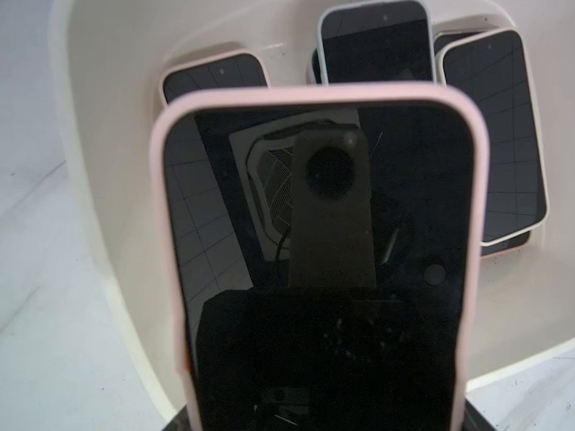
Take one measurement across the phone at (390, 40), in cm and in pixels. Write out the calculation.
True span ≈ 7.6 cm
Opposite edges: (318, 42), (431, 40)
Apparent span = √((431 − 318)² + (42 − 40)²) = 113 px
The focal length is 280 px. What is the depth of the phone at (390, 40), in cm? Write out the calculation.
Distance = focal length × true span / apparent span = 280 × 7.6 / 113 = 18.8 cm
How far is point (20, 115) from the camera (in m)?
0.197
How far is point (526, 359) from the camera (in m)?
0.186
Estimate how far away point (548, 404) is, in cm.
30.9
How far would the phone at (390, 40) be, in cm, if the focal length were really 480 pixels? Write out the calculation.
Distance = focal length × true span / apparent span = 480 × 7.6 / 113 = 32.3 cm
